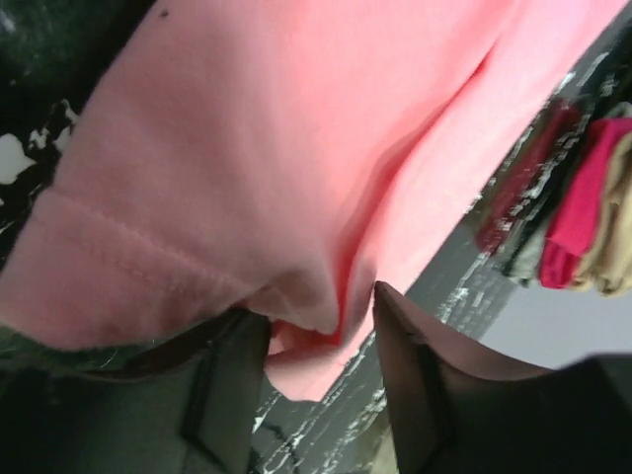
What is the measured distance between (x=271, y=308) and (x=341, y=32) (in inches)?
3.32

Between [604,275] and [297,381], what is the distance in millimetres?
438

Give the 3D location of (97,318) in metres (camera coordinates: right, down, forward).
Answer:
(-0.052, 0.018, 0.089)

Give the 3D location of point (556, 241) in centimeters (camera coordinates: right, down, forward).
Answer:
(26.4, 0.0, 42.9)

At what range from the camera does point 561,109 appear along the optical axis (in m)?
0.315

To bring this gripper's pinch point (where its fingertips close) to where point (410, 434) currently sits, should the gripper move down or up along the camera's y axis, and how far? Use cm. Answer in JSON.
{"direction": "down", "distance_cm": 2.4}

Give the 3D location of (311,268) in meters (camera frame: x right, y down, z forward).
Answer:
(-0.003, 0.009, 0.123)

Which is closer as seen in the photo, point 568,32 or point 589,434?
point 589,434

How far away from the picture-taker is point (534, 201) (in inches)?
15.87

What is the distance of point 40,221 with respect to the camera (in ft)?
0.259

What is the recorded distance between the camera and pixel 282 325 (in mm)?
143

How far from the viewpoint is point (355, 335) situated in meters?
0.168

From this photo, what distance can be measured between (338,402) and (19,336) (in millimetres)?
219

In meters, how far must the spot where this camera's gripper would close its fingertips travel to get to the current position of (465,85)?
0.103

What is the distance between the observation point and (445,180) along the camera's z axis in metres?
0.191

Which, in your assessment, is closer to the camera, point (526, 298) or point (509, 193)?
point (509, 193)

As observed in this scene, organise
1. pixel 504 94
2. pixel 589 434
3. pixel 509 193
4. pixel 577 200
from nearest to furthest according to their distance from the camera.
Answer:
pixel 589 434 < pixel 504 94 < pixel 509 193 < pixel 577 200

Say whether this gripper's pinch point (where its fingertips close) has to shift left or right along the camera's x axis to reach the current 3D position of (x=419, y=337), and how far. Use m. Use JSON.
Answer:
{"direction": "right", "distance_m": 0.025}

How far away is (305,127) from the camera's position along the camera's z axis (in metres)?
0.111

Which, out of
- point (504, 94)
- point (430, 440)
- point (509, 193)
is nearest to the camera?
point (430, 440)

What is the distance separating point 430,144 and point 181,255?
0.107 metres

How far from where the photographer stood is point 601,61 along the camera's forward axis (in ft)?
1.088

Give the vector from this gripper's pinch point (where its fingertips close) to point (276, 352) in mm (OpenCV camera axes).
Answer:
(-15, 24, 1)

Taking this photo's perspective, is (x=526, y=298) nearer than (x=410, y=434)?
No

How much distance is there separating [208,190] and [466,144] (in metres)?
0.140

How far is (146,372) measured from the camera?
0.069m

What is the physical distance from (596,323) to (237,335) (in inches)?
26.53
